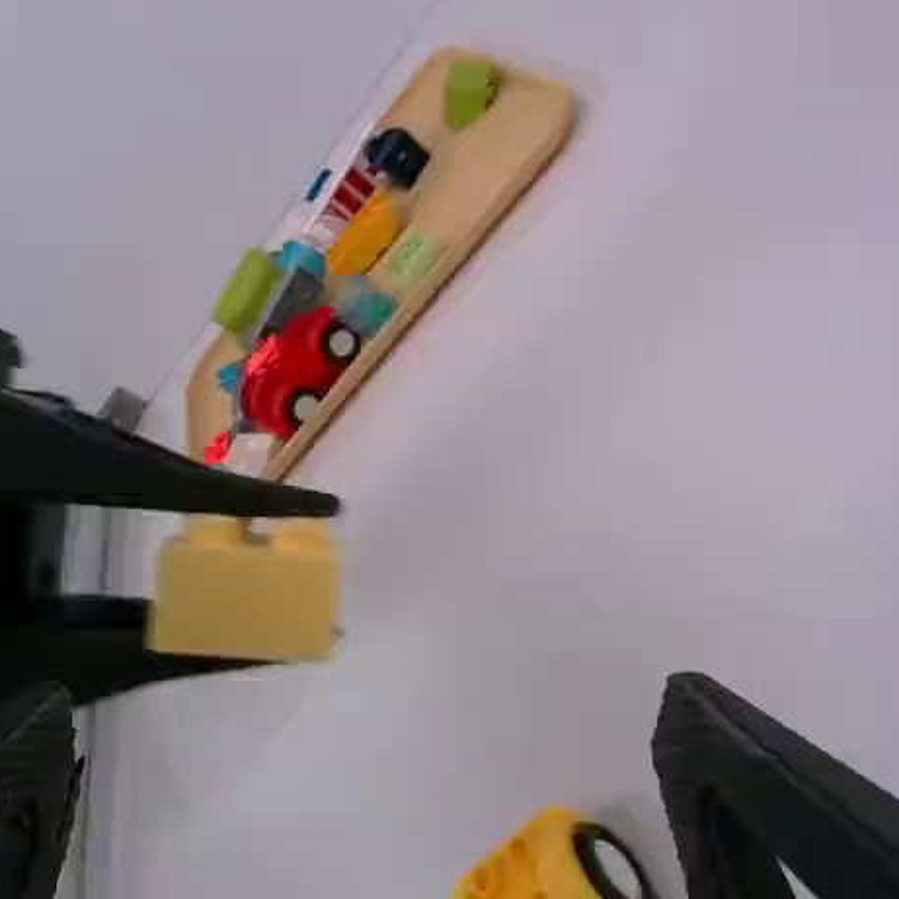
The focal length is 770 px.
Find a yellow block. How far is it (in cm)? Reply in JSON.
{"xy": [240, 595], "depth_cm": 13.6}
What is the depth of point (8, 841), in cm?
8.2
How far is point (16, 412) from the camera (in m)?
0.14
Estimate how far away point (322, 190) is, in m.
0.59
